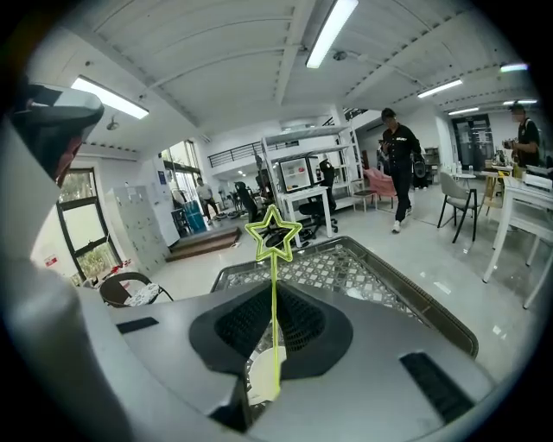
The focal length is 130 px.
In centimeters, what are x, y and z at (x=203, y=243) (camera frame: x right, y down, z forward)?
(-158.1, 54.9, 259.5)

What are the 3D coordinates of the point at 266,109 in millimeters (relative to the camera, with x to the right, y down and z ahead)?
(-227, -2595, 2542)

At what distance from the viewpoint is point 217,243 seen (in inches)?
95.98

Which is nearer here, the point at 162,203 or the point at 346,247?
the point at 346,247

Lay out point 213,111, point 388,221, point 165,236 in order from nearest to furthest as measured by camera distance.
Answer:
point 388,221 → point 213,111 → point 165,236

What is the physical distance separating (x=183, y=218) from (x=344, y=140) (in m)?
5.062

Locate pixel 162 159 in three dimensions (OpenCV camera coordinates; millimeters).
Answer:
(-3809, -2003, 3330)

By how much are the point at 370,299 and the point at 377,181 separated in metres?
2.819

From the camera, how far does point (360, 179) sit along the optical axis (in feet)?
7.691

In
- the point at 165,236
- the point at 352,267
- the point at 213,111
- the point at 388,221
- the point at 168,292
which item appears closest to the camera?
the point at 352,267

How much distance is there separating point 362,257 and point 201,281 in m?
1.857

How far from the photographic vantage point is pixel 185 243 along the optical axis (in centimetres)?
268.8

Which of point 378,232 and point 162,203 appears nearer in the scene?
point 378,232

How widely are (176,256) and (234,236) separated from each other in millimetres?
1357

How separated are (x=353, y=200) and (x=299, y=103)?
8.486ft

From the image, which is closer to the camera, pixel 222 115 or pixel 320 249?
pixel 320 249

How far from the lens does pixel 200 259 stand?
214.3 centimetres

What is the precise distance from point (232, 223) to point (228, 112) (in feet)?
8.725

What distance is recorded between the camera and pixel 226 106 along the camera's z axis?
2.105 metres

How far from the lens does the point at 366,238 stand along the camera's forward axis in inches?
59.33

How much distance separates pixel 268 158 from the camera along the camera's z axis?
85.00 inches

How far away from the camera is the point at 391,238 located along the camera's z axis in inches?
51.83

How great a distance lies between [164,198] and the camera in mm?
3154
